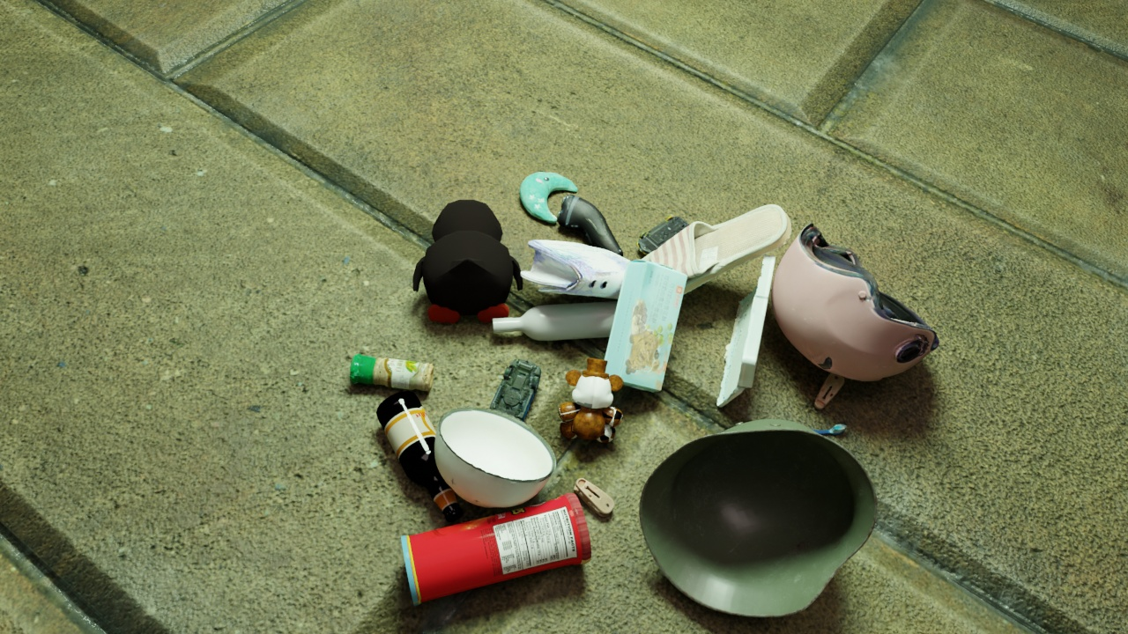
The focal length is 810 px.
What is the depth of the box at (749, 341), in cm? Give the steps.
Edges: (762, 259), (736, 397)
Real size across the line of sight ~ 20.0 cm
Size in the image = sqrt((762 - 736)**2 + (397 - 259)**2) = 140 px
Distance from the camera = focal length * real size / size in the image = 810 * 20.0 / 140 = 115.7 cm
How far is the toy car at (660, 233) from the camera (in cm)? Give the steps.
Edges: (638, 252), (685, 220)
Real size across the line of sight ~ 9.3 cm
Size in the image = sqrt((685 - 638)**2 + (252 - 220)**2) = 57 px
Distance from the camera = focal length * real size / size in the image = 810 * 9.3 / 57 = 132.2 cm
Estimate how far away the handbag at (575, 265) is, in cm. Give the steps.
Edges: (521, 272), (621, 284)
Real size across the line of sight ~ 14.7 cm
Size in the image = sqrt((621 - 521)**2 + (284 - 272)**2) = 101 px
Distance from the camera = focal length * real size / size in the image = 810 * 14.7 / 101 = 117.9 cm
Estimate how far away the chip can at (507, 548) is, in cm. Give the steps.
Edges: (405, 571), (587, 525)
Real size across the line of sight ~ 22.4 cm
Size in the image = sqrt((587 - 405)**2 + (571 - 525)**2) = 188 px
Distance from the camera = focal length * real size / size in the image = 810 * 22.4 / 188 = 96.5 cm
